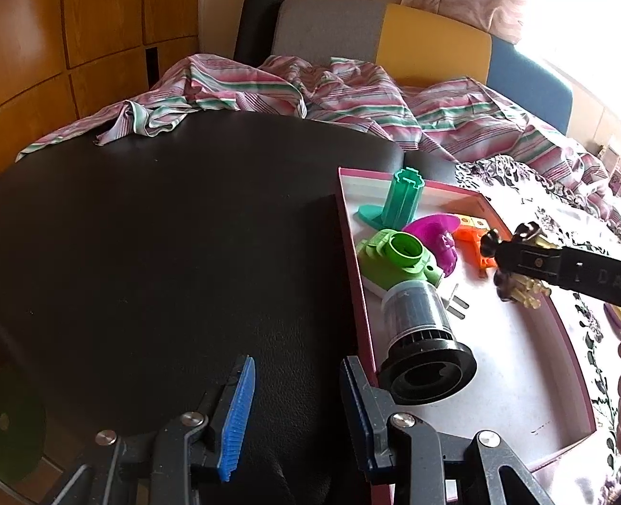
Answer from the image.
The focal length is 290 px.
Query: How far is the point at (525, 239) from where the picture was taken (inches)?
Result: 6.1 in.
Query: How far is the point at (242, 315) from where the picture was taken (inches)?
Result: 8.0 in.
Query: How far is the point at (441, 152) from where the picture was taken (inches)?
Result: 23.6 in.
Query: How far is the point at (323, 231) from where the picture was taken (inches)?
Result: 11.1 in.
Query: How far is the point at (418, 265) from where the picture was taken (inches)?
Result: 7.8 in.
Query: How far is the point at (206, 75) from where the picture was taken (inches)?
Result: 23.4 in.
